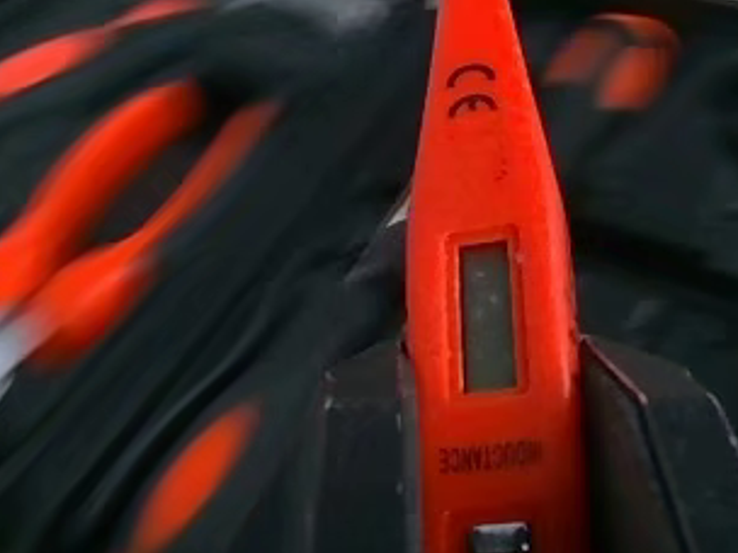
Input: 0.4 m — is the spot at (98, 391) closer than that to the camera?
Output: Yes
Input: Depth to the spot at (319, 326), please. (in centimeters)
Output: 21.3
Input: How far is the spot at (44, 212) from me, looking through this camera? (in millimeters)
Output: 235
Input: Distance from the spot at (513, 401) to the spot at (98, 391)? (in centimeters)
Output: 13.6
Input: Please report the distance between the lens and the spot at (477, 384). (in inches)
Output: 3.4
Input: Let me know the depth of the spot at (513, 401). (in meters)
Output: 0.084
